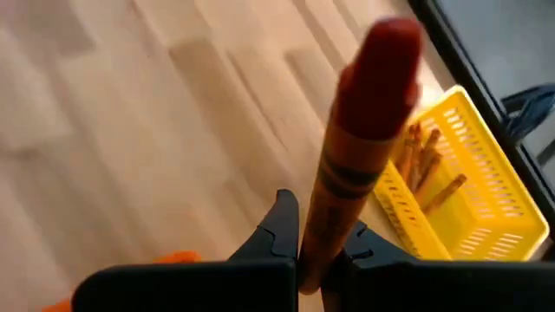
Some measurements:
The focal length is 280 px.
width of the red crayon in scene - 1 centimeter.
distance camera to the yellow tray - 29 centimeters.
